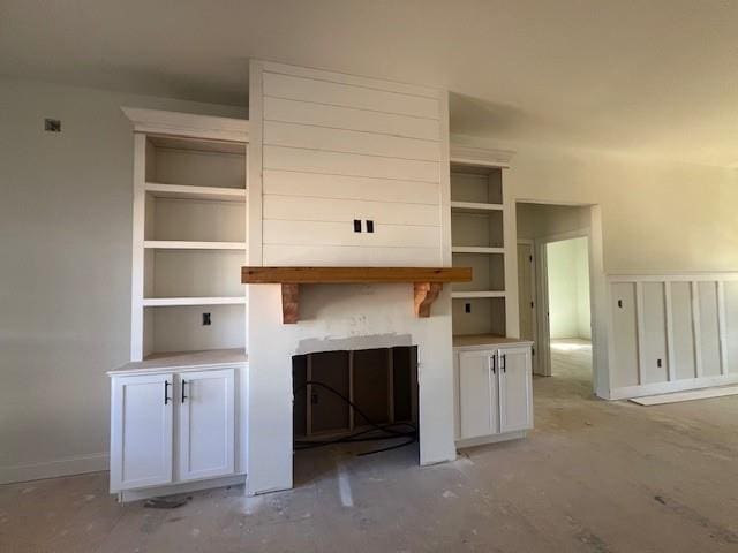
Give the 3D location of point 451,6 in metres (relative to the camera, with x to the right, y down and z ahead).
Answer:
(0.45, -1.46, 1.94)

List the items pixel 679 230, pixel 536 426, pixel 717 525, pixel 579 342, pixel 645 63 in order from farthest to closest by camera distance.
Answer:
1. pixel 579 342
2. pixel 679 230
3. pixel 536 426
4. pixel 645 63
5. pixel 717 525

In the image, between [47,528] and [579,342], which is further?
[579,342]

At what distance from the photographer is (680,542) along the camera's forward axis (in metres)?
1.84

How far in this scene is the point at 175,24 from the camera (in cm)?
207

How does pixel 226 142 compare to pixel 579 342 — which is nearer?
pixel 226 142

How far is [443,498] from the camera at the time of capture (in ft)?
7.38

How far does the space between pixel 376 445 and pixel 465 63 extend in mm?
3028

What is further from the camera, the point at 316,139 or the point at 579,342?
the point at 579,342

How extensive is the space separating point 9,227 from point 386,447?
10.7 ft

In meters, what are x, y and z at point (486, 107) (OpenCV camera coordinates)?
(1.02, -1.47, 3.14)

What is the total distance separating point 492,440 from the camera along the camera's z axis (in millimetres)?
3057

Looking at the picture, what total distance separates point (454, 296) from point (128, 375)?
241 cm

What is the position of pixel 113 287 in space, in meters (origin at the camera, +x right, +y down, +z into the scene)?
(-1.94, 0.08, 2.73)

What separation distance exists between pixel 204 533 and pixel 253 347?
1.03 m

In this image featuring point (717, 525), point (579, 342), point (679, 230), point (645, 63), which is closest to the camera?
point (717, 525)

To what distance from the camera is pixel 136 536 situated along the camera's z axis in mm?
1927

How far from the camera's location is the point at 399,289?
2.71m

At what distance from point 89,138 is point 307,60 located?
1.77m

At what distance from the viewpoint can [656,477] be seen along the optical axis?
97.3 inches

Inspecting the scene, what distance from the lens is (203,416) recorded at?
233 cm

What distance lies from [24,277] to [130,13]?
1.96 metres

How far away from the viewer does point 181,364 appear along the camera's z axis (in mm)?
2324
